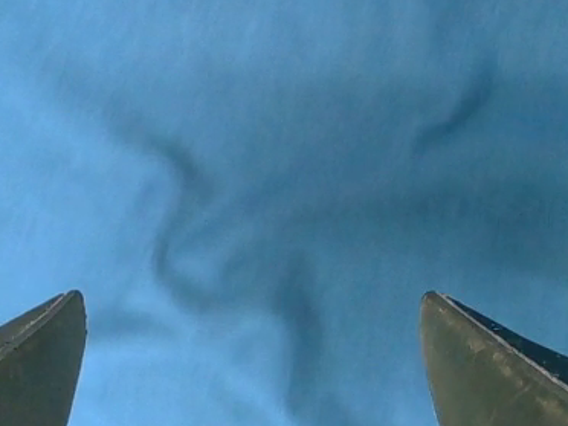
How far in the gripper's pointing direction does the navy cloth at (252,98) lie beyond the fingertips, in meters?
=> 0.056 m
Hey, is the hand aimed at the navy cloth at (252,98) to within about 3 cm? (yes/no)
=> yes
